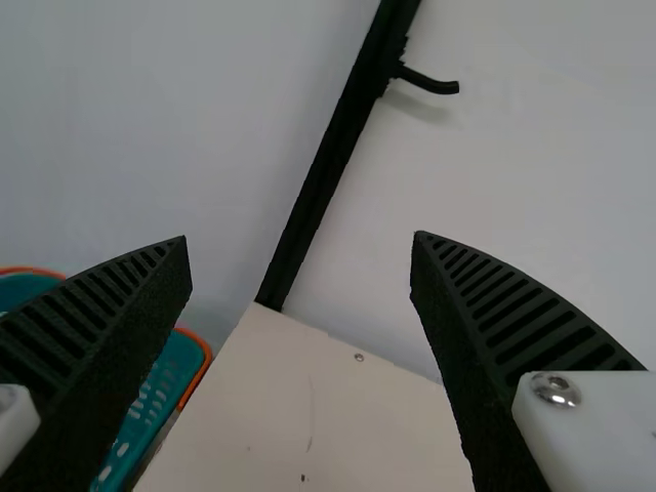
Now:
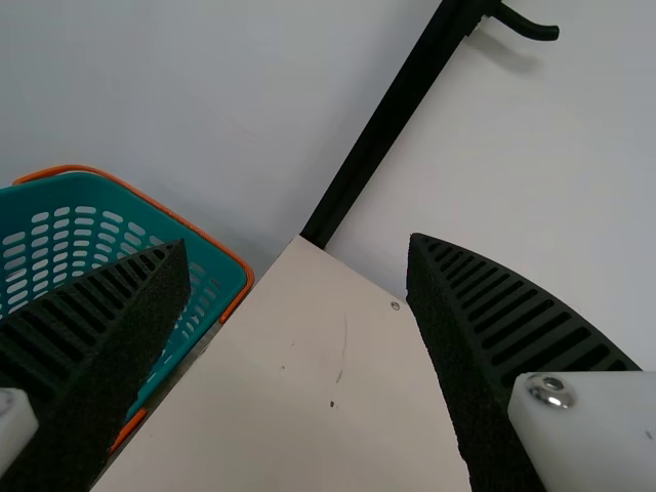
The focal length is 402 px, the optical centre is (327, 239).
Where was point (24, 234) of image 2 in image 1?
out of view
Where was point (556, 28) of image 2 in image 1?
[456, 83]
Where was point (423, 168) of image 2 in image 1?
[364, 219]
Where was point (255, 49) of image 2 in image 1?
[187, 129]
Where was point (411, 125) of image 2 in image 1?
[346, 181]
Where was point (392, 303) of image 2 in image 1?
[355, 356]
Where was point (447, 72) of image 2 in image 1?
[370, 129]
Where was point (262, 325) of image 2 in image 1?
[223, 404]
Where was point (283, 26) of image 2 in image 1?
[210, 105]
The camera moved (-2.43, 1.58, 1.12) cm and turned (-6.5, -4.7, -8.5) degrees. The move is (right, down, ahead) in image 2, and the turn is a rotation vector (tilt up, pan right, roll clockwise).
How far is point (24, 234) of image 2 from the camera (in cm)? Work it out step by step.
In image 1: out of view, so can't triangulate
Estimated depth ≈ 47.4 cm
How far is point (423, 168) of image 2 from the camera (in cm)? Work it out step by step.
In image 1: (364, 219)
Lens distortion: small
With the camera's turn undone = (364, 219) rotated by (6.5, 4.7, 8.5) degrees = (404, 181)
Parallax in x = 404 − 423 = -19 px
Pixels from centre = 404 − 327 = 77 px
Depth = (focal length × move right − pixels from centre × move ahead) / parallax = (402 × (-2.43) − 77 × 1.12) / (-19) = (-976.86 − 86.24) / (-19) = -1063.1 / (-19) = 56.0 cm
